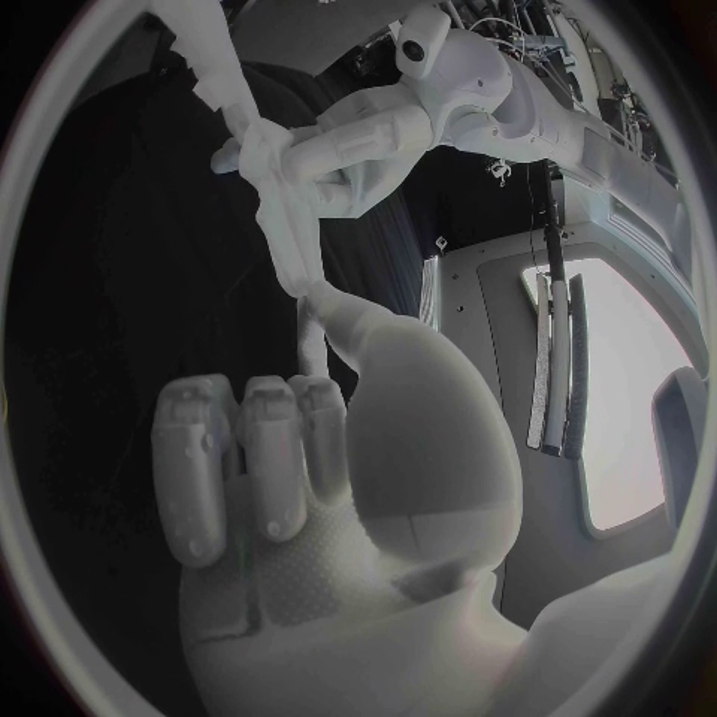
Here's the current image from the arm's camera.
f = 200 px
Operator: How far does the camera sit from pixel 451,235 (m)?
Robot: About 2.49 metres from the camera.
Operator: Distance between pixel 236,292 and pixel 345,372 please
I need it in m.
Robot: Around 0.50 metres.
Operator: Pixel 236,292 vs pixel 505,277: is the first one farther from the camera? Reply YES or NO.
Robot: NO.
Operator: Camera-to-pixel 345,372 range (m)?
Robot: That's 0.84 metres.
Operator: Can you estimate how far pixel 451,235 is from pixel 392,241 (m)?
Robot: About 1.51 metres apart.
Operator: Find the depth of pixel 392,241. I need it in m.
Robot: Pixel 392,241 sits about 1.63 metres away.
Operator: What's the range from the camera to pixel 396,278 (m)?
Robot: The depth is 1.61 metres.
